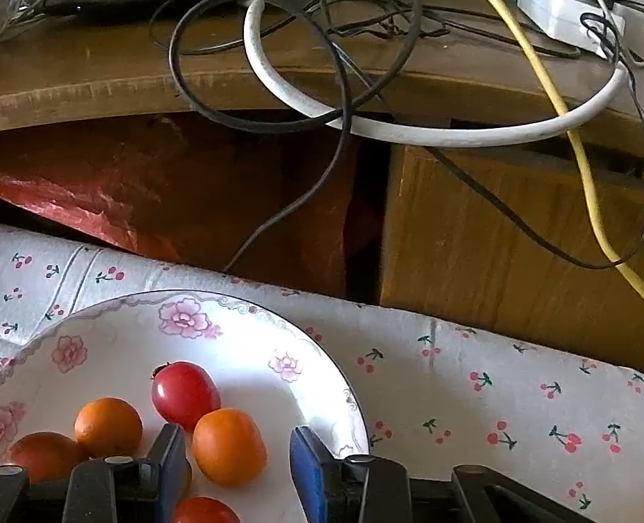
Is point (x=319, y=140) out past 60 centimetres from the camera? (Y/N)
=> N
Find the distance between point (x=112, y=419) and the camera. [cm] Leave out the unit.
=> 19.8
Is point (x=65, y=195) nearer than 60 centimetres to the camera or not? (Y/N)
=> Y
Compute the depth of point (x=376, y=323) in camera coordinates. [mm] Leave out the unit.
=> 270
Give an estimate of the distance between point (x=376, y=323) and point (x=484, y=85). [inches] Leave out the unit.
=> 5.3
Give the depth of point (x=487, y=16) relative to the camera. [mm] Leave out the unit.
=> 322
